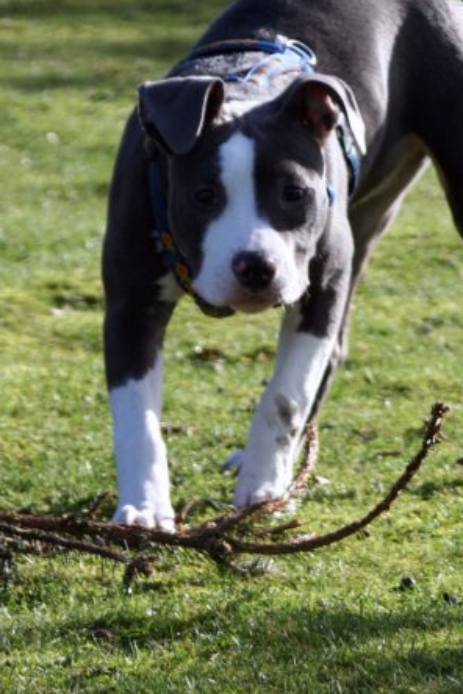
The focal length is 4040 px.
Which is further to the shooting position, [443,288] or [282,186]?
[443,288]

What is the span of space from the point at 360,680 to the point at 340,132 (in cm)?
270

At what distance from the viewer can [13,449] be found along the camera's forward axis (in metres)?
13.8

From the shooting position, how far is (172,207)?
36.6ft

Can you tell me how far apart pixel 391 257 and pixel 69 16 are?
1165cm

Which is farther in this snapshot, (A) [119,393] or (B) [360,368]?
(B) [360,368]

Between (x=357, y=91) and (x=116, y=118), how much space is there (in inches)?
510

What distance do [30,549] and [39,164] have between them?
12.3 meters

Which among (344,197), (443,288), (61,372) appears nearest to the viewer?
(344,197)

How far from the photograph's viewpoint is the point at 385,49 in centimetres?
1291

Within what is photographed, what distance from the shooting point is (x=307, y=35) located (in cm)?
1262

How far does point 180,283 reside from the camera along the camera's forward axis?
11478 millimetres

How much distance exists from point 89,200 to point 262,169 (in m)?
11.1

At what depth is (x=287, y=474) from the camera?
11.9 meters

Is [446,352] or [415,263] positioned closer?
[446,352]

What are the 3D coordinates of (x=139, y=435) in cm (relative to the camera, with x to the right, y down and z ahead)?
(-26, 25, 1146)

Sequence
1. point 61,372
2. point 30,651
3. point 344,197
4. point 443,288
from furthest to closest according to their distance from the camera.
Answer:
point 443,288, point 61,372, point 344,197, point 30,651

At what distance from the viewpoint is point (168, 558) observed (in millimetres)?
11358

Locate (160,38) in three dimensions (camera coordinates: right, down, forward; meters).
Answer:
(-0.53, -2.29, 29.91)

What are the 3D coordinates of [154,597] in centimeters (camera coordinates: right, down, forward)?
(-21, 67, 1081)

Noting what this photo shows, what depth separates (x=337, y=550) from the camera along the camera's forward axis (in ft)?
38.4

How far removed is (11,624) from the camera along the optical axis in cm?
1040

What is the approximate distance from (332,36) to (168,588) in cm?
234
